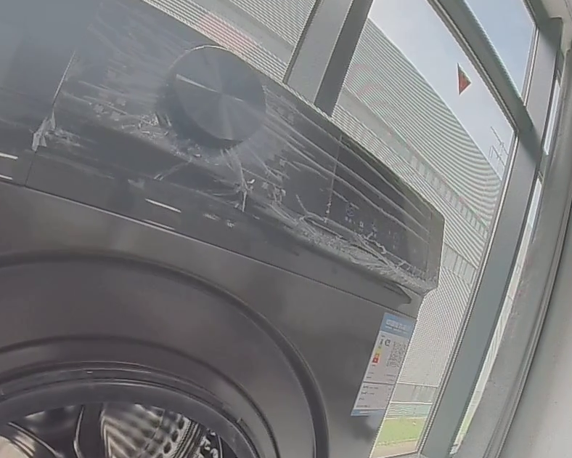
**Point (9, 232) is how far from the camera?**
Its depth is about 0.17 m.

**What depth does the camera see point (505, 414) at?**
About 1.76 m from the camera.

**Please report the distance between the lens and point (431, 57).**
That's 1.47 m.

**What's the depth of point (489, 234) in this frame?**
That's 1.95 m.

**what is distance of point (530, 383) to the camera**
Point (530, 383) sits about 1.86 m away.

